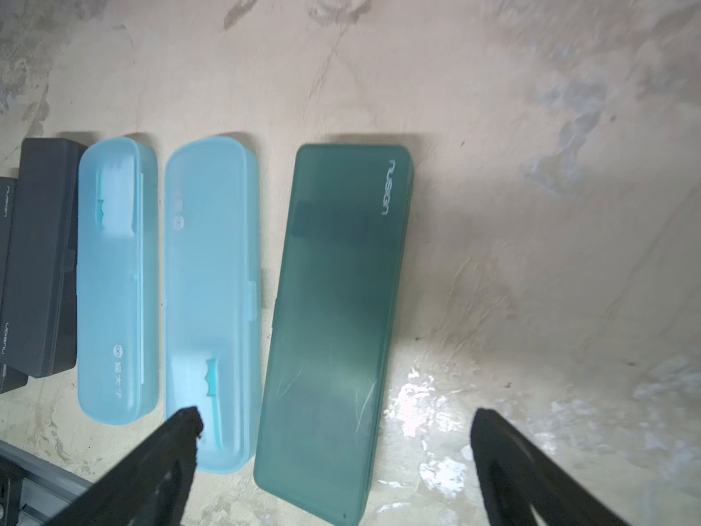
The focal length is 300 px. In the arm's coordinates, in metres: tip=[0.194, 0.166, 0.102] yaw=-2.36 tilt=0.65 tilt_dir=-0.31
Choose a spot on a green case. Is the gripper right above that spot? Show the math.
Green case: at (353, 183)
Where the gripper would land: (379, 375)
Offset right in the picture ≈ -0.012 m
Offset up in the picture ≈ 0.100 m
Picture right, in the arm's axes = (cos(yaw), sin(yaw)) = (cos(-2.36), sin(-2.36)) = (-0.710, -0.704)
Picture up, in the arm's axes = (-sin(yaw), cos(yaw)) = (0.704, -0.710)
Move = offset right × picture right + offset up × picture up = -0.012 × (-0.710, -0.704) + 0.100 × (0.704, -0.710) = (0.079, -0.063) m
Goal = tip + move = (0.194, 0.166) + (0.079, -0.063) = (0.273, 0.103) m
Distance to move = √(0.079² + (-0.063)²) = 0.101 m
Lined up (within 0.02 m)? 0.101 ≥ 0.02, so no
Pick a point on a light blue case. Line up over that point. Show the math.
Light blue case: at (116, 185)
Where the gripper would land: (379, 375)
Offset right in the picture ≈ -0.217 m
Offset up in the picture ≈ 0.122 m
Picture right, in the arm's axes = (cos(yaw), sin(yaw)) = (cos(-2.36), sin(-2.36)) = (-0.710, -0.704)
Picture up, in the arm's axes = (-sin(yaw), cos(yaw)) = (0.704, -0.710)
Move = offset right × picture right + offset up × picture up = -0.217 × (-0.710, -0.704) + 0.122 × (0.704, -0.710) = (0.240, 0.066) m
Goal = tip + move = (0.194, 0.166) + (0.240, 0.066) = (0.434, 0.232) m
Distance to move = √(0.240² + 0.066²) = 0.249 m
Lined up before moving (within 0.02 m)? 0.249 ≥ 0.02, so no
